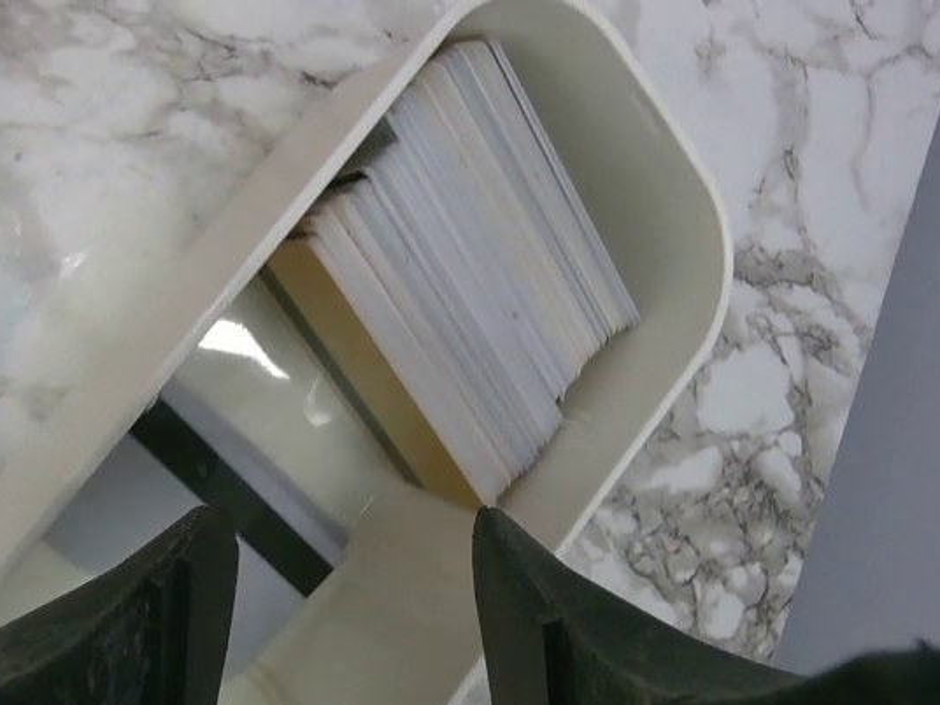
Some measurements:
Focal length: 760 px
> If the robot clears objects from right to left in the image, which does it pick first, the credit cards at x=472, y=263 or the dark card at x=227, y=483? Answer in JSON.
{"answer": "the credit cards"}
> If I nudge the dark card at x=227, y=483 closer to the credit cards at x=472, y=263, which way does it travel in the photo, left or right? Answer in JSON.
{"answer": "right"}
> To retreat from the white tray at x=683, y=228, should a gripper at the image's centre head left or right in the picture? Answer in JSON.
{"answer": "left"}
